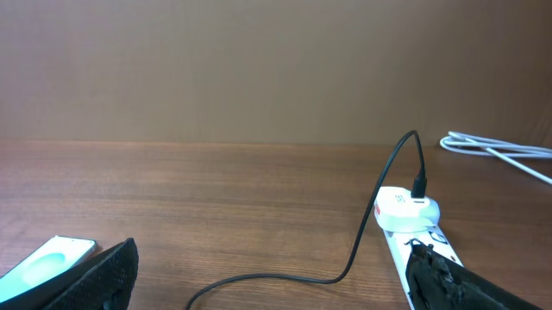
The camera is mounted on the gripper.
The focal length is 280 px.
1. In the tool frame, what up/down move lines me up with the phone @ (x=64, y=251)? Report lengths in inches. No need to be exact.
Down: 7 in
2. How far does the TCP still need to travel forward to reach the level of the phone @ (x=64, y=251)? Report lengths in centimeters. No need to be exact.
19 cm
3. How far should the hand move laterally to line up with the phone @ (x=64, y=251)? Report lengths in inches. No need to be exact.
Left: 10 in
